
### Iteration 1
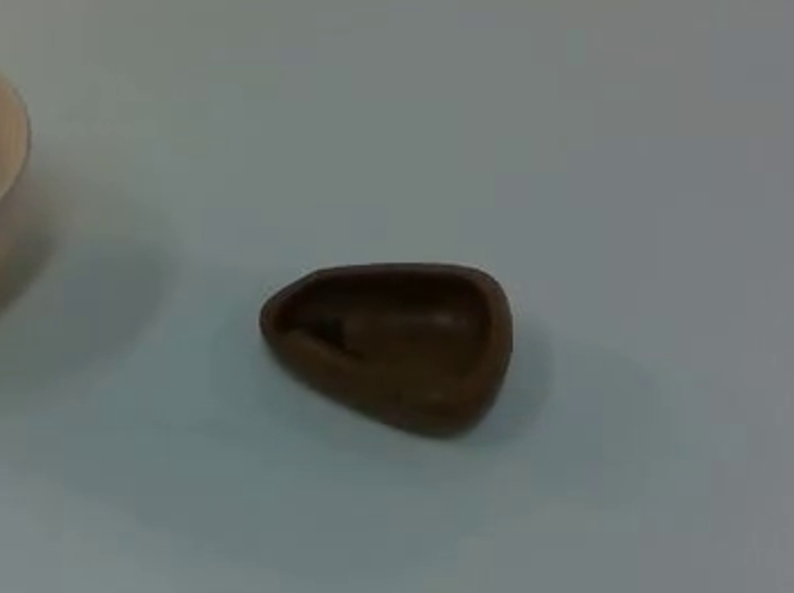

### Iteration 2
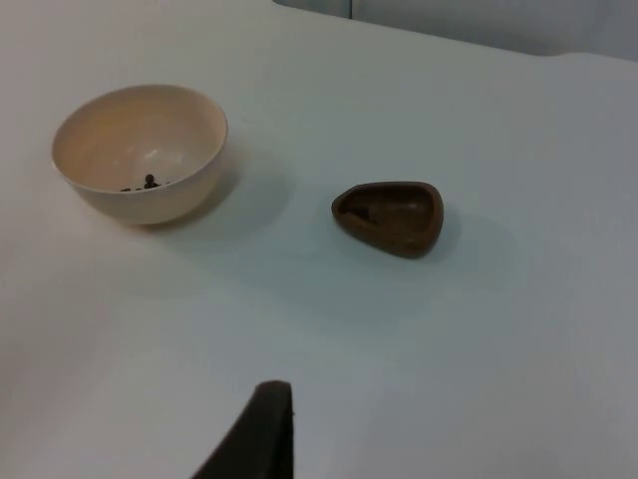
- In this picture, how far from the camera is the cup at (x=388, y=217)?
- 52.3 centimetres
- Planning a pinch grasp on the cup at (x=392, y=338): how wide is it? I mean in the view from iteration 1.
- 8.9 centimetres
